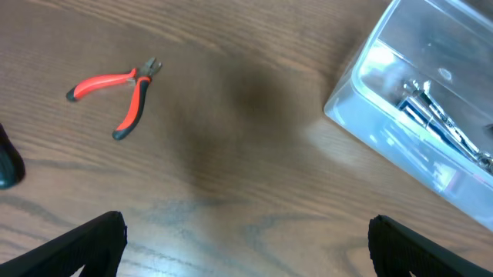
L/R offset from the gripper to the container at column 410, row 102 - right by 9 inches
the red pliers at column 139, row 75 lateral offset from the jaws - left by 5 inches
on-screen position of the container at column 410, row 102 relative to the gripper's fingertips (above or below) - above
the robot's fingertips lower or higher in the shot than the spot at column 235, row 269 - higher
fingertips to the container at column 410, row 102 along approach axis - 11 inches
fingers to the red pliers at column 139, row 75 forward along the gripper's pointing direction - 9 inches
